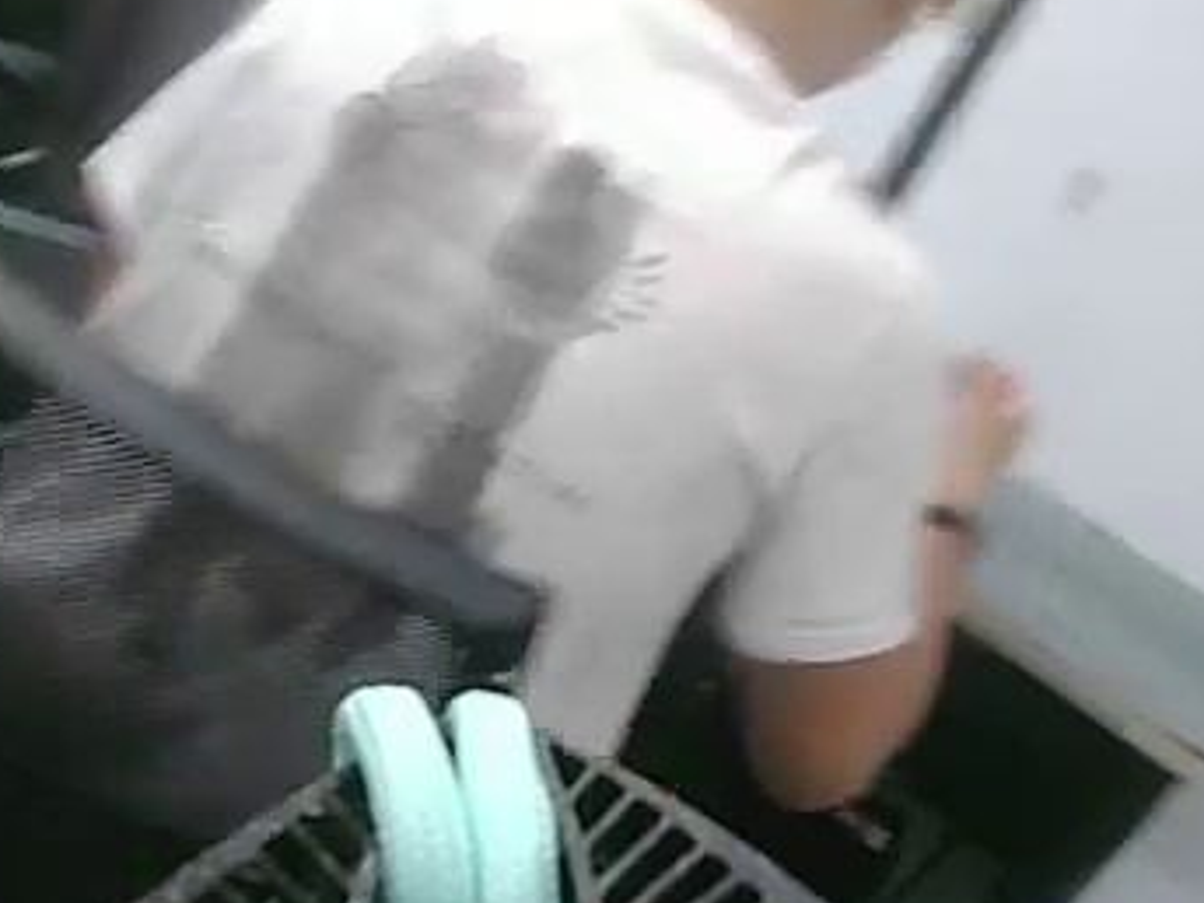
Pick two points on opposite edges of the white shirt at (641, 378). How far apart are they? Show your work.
Physical size ≈ 45.3 cm
Edge pixels: (242, 26), (914, 619)
Size in the image = √((914 − 242)² + (619 − 26)²) = 896 px
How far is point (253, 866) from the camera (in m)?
0.111
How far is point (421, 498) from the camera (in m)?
0.721
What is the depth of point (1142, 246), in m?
1.932
